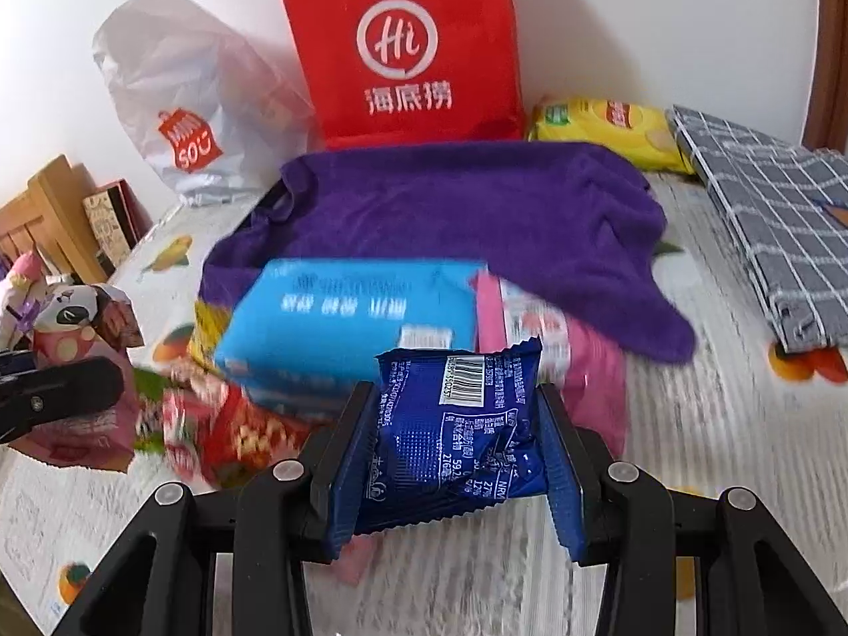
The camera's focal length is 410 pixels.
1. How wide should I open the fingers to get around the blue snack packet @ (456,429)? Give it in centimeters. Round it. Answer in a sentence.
Edge to edge, the blue snack packet @ (456,429) spans 4 centimeters.
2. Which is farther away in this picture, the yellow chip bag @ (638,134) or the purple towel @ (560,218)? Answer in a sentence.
From the camera's viewpoint, the farther of the yellow chip bag @ (638,134) and the purple towel @ (560,218) is the yellow chip bag.
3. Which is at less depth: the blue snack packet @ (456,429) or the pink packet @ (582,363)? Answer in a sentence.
Looking at the blue snack packet @ (456,429) and the pink packet @ (582,363), the camera sits closer to the blue snack packet.
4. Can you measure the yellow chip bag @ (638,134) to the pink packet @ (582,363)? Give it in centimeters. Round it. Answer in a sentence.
The estimated distance from the pink packet @ (582,363) to the yellow chip bag @ (638,134) is 33 centimeters.
